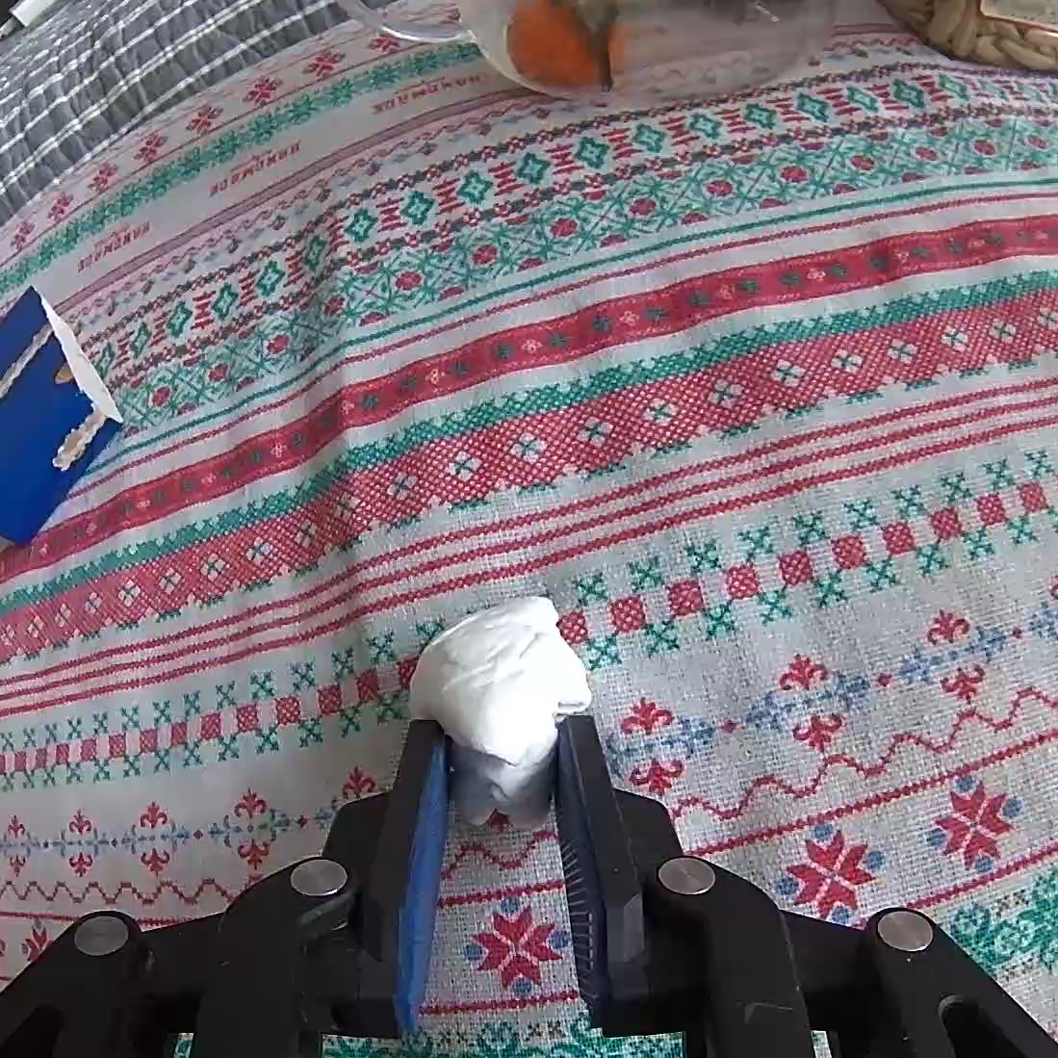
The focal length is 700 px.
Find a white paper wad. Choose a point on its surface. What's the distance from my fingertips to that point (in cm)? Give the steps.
Where the fingertips would meet: at (508, 738), depth ≈ 12.9 cm
White paper wad: at (501, 678), depth ≈ 11.5 cm
Forward = object depth − fingertip depth = 11.5 − 12.9 = -1.4 cm
Right of the fingertips ≈ -0.1 cm
Down from the fingertips ≈ -1.5 cm
Straight-line distance = √(forward² + right² + down²) = √((-1.4)² + (-0.1)² + (-1.5)²) = 2.1 cm
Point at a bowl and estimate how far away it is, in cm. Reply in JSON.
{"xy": [694, 43], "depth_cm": 17.5}
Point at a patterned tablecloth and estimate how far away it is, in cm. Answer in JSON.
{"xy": [790, 400], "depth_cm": 14.1}
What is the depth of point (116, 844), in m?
0.150
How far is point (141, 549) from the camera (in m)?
0.182
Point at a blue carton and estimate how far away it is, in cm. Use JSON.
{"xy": [20, 427], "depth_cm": 18.6}
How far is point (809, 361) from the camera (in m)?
0.143
